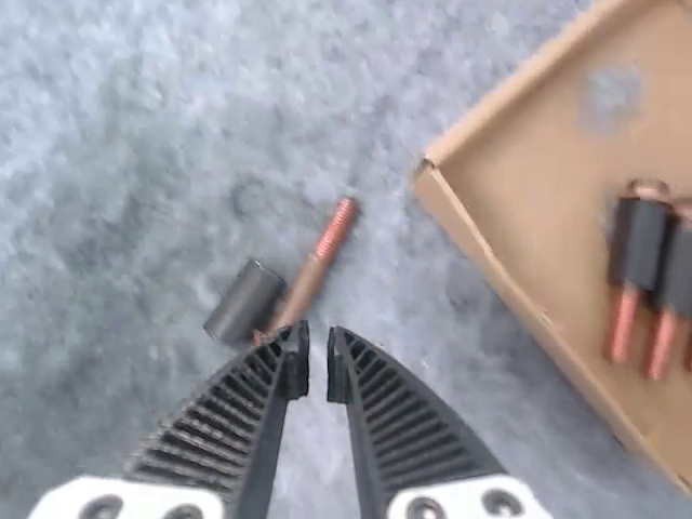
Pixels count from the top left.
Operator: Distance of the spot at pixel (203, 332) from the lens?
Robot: 20.7 centimetres
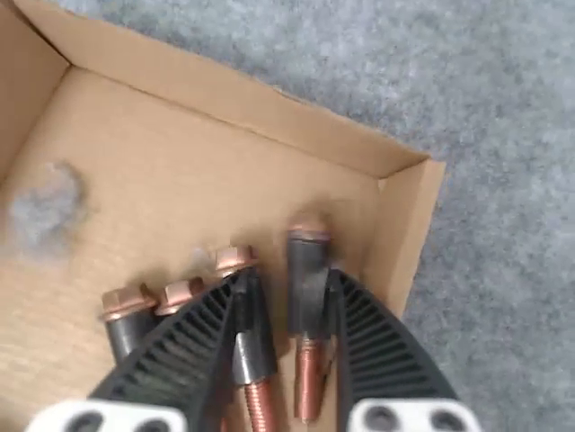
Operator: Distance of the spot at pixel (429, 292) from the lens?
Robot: 15.8 centimetres
